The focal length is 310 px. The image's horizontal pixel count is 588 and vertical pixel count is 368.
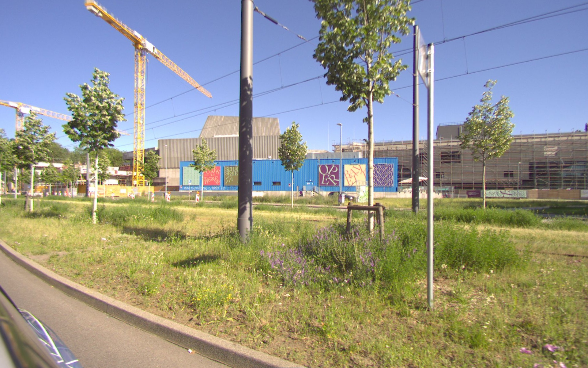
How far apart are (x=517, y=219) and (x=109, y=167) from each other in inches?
1729

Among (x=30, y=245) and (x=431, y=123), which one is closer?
(x=431, y=123)

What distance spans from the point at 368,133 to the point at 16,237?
1031 centimetres

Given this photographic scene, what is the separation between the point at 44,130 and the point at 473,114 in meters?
24.1

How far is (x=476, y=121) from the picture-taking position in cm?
1329

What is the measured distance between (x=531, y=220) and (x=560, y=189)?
287ft

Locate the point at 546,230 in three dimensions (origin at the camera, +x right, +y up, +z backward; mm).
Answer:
(8290, -1493, -9846)

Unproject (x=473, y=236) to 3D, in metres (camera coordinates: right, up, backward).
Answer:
(3.01, -0.86, -5.01)

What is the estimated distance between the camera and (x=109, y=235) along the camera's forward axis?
9481mm

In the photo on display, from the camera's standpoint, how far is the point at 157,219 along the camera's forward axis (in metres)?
12.2

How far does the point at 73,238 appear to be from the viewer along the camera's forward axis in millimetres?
8441

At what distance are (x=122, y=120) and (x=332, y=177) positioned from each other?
176 ft

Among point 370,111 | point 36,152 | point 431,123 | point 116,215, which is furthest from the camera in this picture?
point 36,152

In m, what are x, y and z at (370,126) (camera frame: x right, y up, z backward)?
(1.44, 0.97, -5.43)

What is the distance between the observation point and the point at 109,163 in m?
41.5

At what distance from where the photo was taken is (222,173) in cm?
6950

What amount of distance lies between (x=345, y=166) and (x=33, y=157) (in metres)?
52.2

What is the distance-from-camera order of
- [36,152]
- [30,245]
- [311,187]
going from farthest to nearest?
[311,187], [36,152], [30,245]

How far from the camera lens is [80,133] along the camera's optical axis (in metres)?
12.2

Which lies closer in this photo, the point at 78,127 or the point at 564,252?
the point at 564,252

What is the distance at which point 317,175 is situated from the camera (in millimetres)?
64182

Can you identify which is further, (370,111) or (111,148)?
(111,148)

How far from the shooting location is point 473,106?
14174 mm
